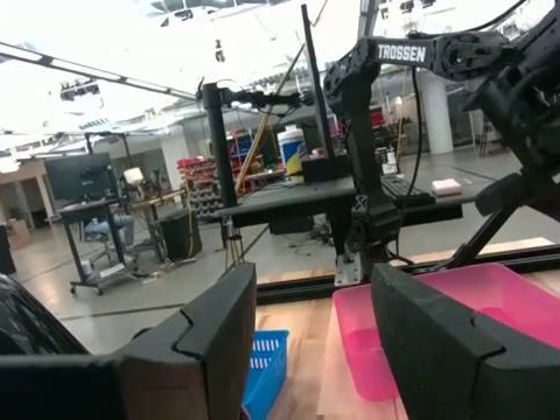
please estimate depth for the surface at <462, 53>
It's roughly 17.9 inches from the lens.
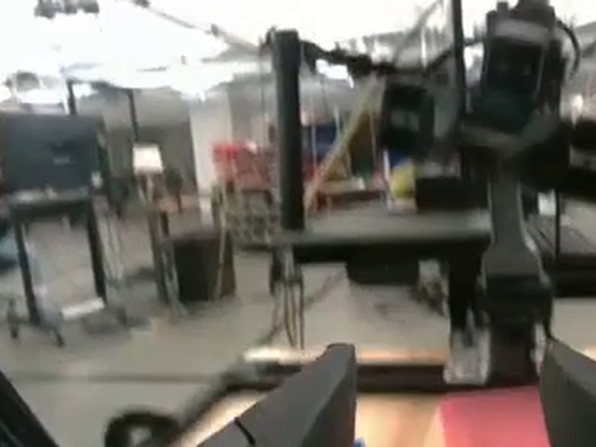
please estimate depth for the surface at <512, 416>
It's roughly 21.6 inches from the lens.
